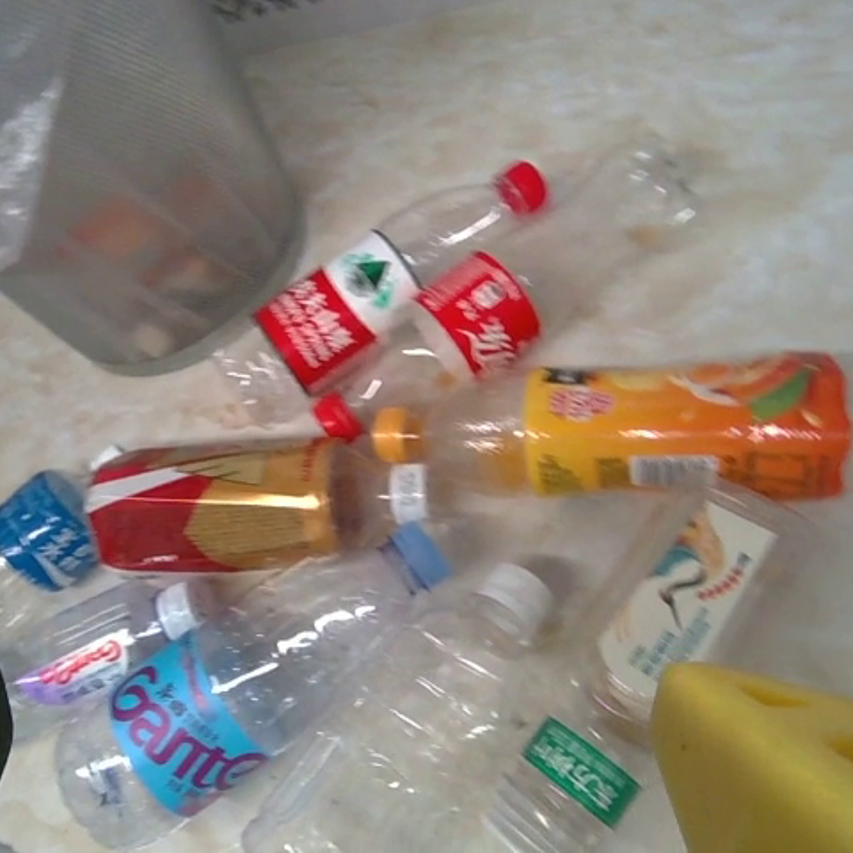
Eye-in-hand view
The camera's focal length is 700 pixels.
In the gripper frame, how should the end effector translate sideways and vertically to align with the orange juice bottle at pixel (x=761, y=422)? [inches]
6.8 right, 1.7 down
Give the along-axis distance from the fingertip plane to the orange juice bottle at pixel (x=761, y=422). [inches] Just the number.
7.1
